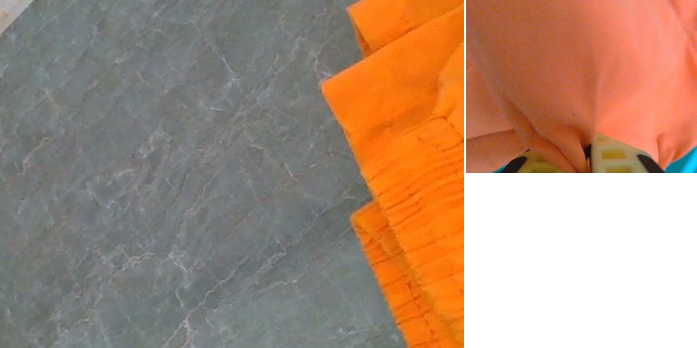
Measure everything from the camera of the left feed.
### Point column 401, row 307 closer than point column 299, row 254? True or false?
true

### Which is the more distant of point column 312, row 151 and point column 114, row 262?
point column 114, row 262

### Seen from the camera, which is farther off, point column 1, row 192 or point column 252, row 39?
point column 1, row 192

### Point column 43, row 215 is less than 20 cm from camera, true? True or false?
false

